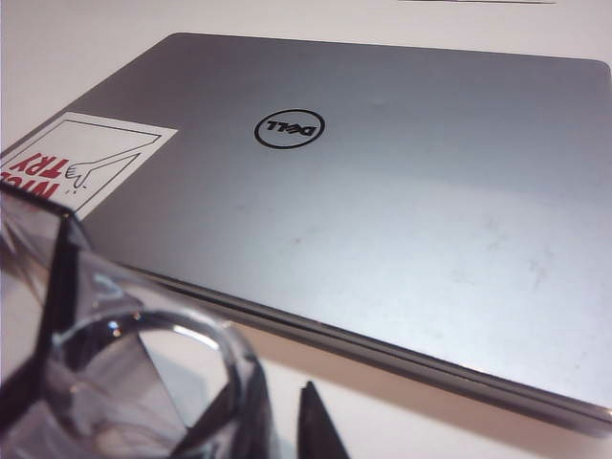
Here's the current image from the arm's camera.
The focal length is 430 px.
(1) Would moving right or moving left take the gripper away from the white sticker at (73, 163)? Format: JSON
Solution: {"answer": "right"}
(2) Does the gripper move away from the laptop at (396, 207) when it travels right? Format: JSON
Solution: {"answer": false}
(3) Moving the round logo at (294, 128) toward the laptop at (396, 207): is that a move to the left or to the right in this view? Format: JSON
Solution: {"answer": "right"}
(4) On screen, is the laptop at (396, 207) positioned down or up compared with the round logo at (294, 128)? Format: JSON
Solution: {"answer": "down"}
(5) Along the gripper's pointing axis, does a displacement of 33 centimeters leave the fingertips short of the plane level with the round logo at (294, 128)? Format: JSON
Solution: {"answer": false}
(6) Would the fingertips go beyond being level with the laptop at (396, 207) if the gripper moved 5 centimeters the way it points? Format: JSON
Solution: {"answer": false}
